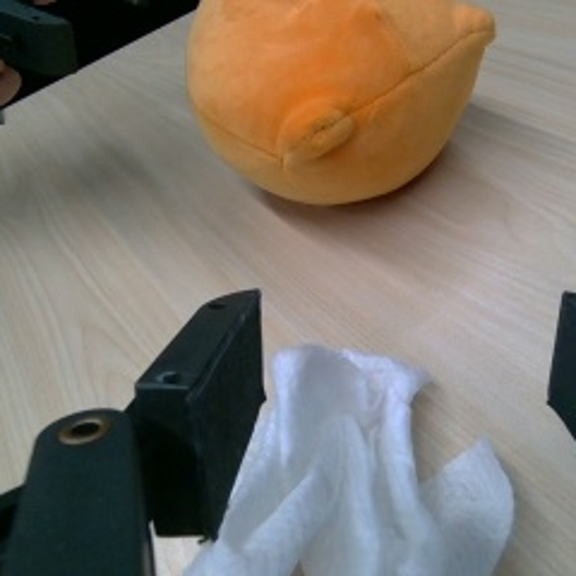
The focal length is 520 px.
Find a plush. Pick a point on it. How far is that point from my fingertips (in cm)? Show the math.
Where the fingertips would meet: pixel (398, 318), depth ≈ 11.2 cm
Plush: pixel (330, 80), depth ≈ 19.5 cm
Forward = object depth - fingertip depth = 19.5 - 11.2 = 8.3 cm
Right of the fingertips ≈ -1.9 cm
Down from the fingertips ≈ -8.4 cm
Straight-line distance = sqrt(forward^2 + right^2 + down^2) = sqrt(8.3^2 + (-1.9)^2 + (-8.4)^2) = 12.0 cm
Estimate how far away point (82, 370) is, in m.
0.234
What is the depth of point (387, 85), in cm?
20.0
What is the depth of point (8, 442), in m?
0.216
